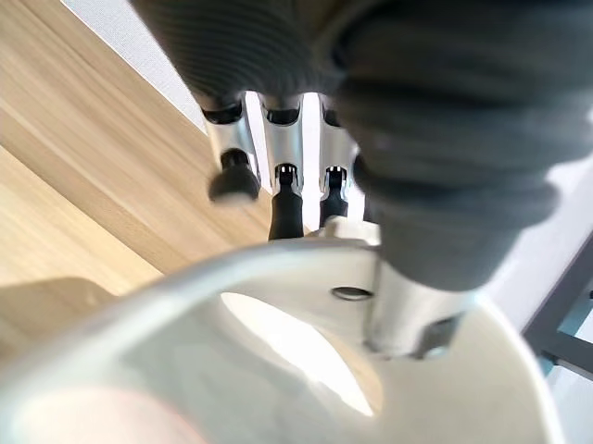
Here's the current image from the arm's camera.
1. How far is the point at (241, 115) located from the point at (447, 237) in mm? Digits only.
76
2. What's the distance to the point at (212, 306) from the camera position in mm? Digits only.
158
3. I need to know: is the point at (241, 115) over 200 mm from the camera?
no
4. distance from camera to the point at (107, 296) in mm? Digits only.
114
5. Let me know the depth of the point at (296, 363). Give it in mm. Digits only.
172
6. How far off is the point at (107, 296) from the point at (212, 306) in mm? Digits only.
55
